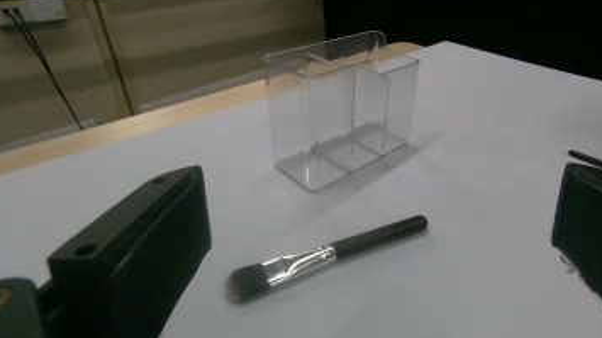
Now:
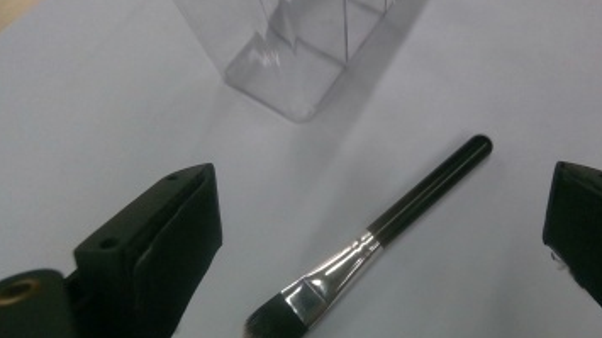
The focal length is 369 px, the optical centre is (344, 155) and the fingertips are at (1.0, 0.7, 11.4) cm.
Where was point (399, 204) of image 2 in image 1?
[355, 236]
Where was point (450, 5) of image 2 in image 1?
[425, 160]
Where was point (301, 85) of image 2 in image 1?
[318, 175]
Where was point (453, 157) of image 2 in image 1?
[399, 222]
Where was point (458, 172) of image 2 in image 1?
[400, 228]
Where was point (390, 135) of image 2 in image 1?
[365, 209]
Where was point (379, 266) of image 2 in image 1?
[332, 267]
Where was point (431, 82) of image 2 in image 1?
[401, 190]
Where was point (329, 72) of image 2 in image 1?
[339, 174]
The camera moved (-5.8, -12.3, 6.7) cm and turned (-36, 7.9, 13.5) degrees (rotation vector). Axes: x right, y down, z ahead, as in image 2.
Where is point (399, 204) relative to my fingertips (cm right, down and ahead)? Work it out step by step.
Same point in image 1: (355, 236)
Lens distortion: small
Corrected for the turn = (355, 236) rotated by (36, -7.9, -13.5) degrees = (292, -3)
Parallax in y = -3 − 204 = -207 px
Pixels from centre = -3 − 155 = -158 px
Depth = (focal length × move down − pixels from centre × move ahead) ÷ parallax = (369 × (-12.3) − (-158) × 6.7) ÷ (-207) = (-4538.7 − (-1058.6)) ÷ (-207) = -3480.1 ÷ (-207) = 16.8 cm
Right of the camera = (x − centre x) × depth ÷ focal length = (399 − 344) × 16.8 ÷ 369 = 2.5 cm
Down from the camera = (y − centre y) × depth ÷ focal length = (204 − 155) × 16.8 ÷ 369 = 2.2 cm
From the fingertips = (right, down, depth) − fingertips = (2.5, 2.2, 16.8) − (1.0, 0.7, 11.4) = (1.5, 1.5, 5.4) cm
Would closing now pinch that exact spot? no
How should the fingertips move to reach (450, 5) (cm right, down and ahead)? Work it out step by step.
Same point in image 1: (425, 160)
Lens distortion: small
Corrected for the turn = (425, 160) rotated by (36, -7.9, -13.5) degrees = (351, -119)
Parallax in y = -119 − 5 = -124 px
Pixels from centre = -119 − 155 = -274 px
Depth = (focal length × move down − pixels from centre × move ahead) ÷ parallax = (369 × (-12.3) − (-274) × 6.7) ÷ (-124) = (-4538.7 − (-1835.8)) ÷ (-124) = -2702.9 ÷ (-124) = 21.8 cm
Right of the camera = (x − centre x) × depth ÷ focal length = (450 − 344) × 21.8 ÷ 369 = 6.3 cm
Down from the camera = (y − centre y) × depth ÷ focal length = (5 − 155) × 21.8 ÷ 369 = -8.9 cm
From the fingertips = (right, down, depth) − fingertips = (6.3, -8.9, 21.8) − (1.0, 0.7, 11.4) = (5.3, -9.6, 10.4) cm
Would closing now pinch that exact spot? no
